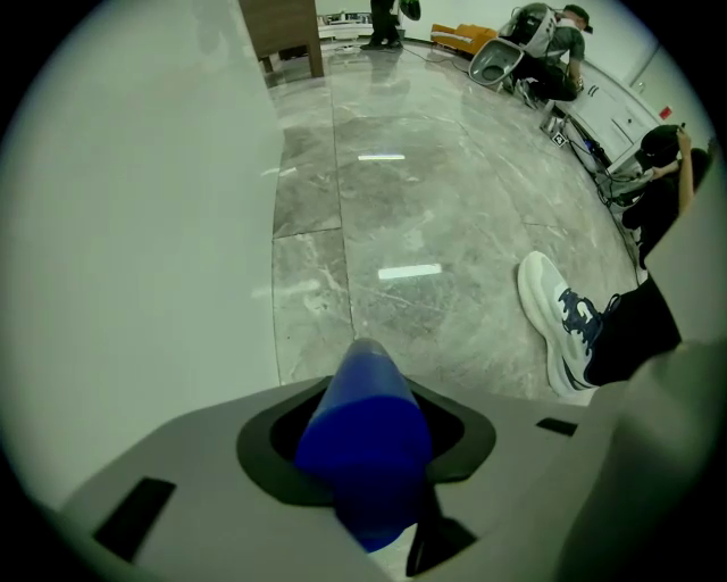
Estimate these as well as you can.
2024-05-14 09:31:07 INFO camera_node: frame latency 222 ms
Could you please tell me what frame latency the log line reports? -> 222 ms
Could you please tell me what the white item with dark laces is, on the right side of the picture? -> A shoe
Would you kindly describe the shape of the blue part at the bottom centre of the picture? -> It looks like a rounded cone that narrows towards the top.
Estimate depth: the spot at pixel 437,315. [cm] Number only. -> 25.0
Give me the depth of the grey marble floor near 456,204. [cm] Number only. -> 29.5
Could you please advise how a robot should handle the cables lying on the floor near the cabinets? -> It should move around them carefully and avoid pulling or snagging them.
